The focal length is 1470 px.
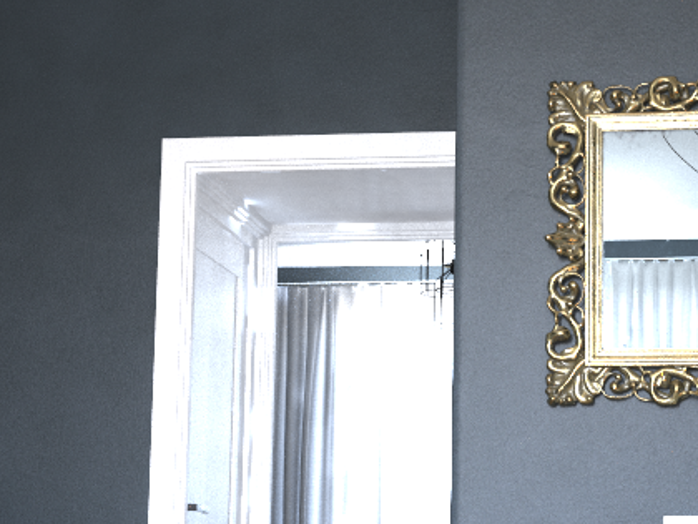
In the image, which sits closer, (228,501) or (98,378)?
(98,378)

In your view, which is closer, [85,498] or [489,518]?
[489,518]

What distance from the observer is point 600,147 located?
11.3 ft

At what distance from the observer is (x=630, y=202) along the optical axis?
342 centimetres

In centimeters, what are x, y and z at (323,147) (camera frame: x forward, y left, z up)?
(483, 8, 36)

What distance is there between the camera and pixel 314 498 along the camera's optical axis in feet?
30.5

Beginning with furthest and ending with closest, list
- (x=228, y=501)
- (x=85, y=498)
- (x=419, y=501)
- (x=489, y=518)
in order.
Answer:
(x=419, y=501)
(x=228, y=501)
(x=85, y=498)
(x=489, y=518)

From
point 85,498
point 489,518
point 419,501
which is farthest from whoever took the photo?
point 419,501

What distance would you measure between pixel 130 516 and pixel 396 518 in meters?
4.52

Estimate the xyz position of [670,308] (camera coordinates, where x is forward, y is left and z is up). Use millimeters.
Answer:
(3342, -737, -103)

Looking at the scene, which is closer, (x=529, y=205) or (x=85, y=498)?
(x=529, y=205)

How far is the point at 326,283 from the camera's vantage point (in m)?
9.54

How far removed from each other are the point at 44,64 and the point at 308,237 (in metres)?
1.20

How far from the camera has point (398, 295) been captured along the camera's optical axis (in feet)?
30.8

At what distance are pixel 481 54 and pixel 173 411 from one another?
1.74 metres

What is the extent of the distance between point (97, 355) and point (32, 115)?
840mm

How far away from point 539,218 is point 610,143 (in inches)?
9.5

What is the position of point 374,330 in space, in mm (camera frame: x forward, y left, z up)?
(9450, -164, -434)

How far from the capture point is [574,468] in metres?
3.33

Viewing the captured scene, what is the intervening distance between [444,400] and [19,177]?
4607 mm

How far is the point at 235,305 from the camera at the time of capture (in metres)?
5.58

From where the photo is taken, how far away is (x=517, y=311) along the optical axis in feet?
11.3

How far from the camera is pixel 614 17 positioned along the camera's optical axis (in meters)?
3.55
